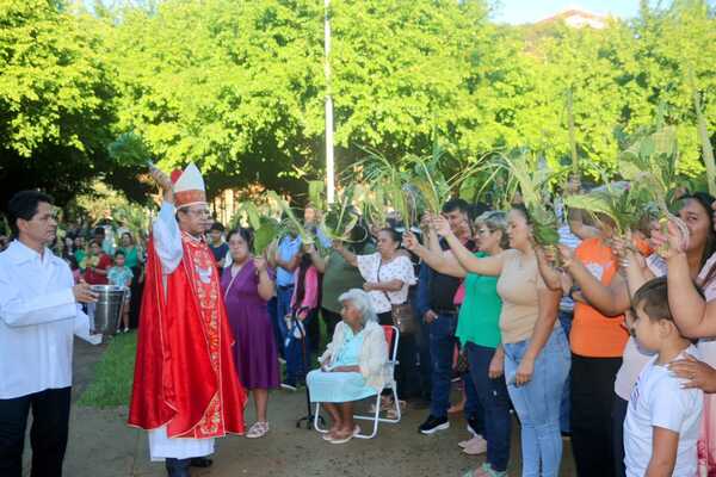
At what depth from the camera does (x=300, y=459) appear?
235 inches

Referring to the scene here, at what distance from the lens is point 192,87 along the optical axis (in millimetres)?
18984

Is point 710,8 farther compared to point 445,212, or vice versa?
point 445,212

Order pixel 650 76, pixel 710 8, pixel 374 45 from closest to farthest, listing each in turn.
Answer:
pixel 710 8
pixel 374 45
pixel 650 76

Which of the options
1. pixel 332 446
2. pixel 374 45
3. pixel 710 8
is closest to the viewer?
pixel 710 8

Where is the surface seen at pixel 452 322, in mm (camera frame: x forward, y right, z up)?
(6426, 854, -758)

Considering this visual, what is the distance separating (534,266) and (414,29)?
14.6 m

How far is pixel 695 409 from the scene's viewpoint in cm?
288

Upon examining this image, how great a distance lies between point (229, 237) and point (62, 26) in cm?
1522

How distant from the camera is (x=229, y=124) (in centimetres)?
1886

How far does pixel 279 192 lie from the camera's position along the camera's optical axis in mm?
28453

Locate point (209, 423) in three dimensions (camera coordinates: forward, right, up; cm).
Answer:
(531, -111, -138)

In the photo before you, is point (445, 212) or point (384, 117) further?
point (384, 117)

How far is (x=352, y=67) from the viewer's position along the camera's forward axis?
1745 centimetres

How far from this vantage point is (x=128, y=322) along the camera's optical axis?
43.3 feet

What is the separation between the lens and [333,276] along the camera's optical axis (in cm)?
805

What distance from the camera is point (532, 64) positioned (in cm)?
2159

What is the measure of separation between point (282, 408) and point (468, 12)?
49.4ft

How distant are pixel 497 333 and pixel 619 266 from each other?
4.26ft

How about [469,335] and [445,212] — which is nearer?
[469,335]

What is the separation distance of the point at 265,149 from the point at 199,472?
17.3 m

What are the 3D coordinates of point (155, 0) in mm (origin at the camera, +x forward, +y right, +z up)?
(25578, -7250, 8533)

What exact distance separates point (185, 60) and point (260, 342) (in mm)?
16431
